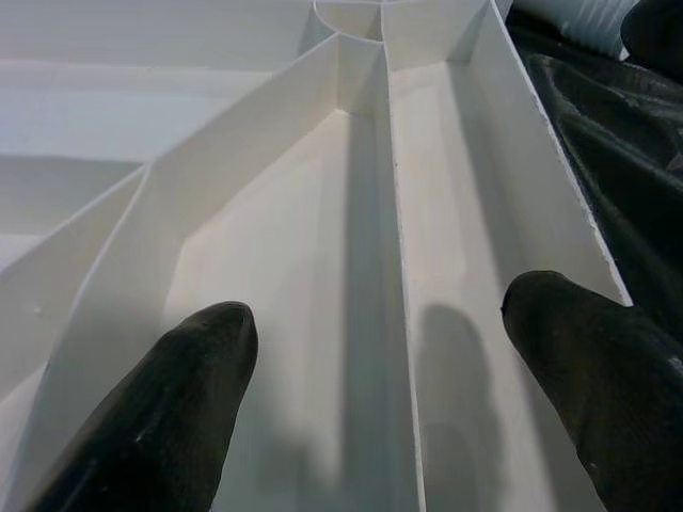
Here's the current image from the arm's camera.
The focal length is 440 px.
### Pick the nearer of the spot at (580, 249) and the spot at (173, 374).
I'd say the spot at (173, 374).

### Pick the nearer of the spot at (376, 337) and the spot at (311, 34).
I'd say the spot at (376, 337).

### Pick the nearer of the spot at (422, 237) and the spot at (458, 414).
I'd say the spot at (458, 414).

### Now find how far the spot at (504, 367) is from the spot at (311, 34).
Roughly 15.7 cm.

### What is the Euclidean distance between the spot at (422, 237) and the spot at (173, 374)?
My estimate is 10.7 cm.

